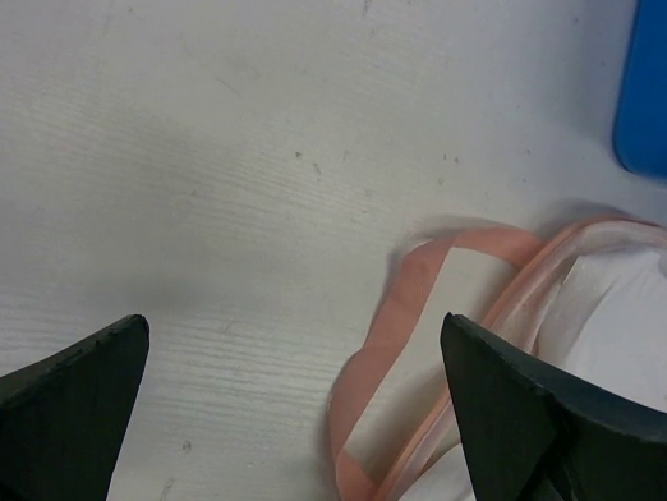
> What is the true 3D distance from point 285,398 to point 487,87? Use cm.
20.8 cm
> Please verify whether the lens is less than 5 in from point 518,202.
no
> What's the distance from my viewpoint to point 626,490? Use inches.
2.5 in
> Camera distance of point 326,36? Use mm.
250 mm
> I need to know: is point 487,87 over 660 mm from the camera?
no
